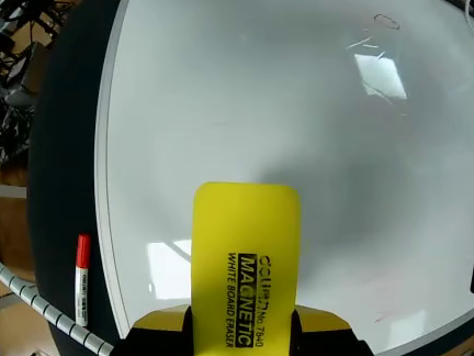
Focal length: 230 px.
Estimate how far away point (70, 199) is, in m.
0.22
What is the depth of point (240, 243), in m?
0.09
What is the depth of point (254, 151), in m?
0.20
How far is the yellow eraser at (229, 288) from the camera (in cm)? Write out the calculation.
Real size: about 4.3 cm
Opposite edges: (191, 287), (296, 292)
Size in the image = sqrt((296 - 191)^2 + (292 - 287)^2) = 105 px
Depth = focal length * real size / size in the image = 230 * 4.3 / 105 = 9.4 cm
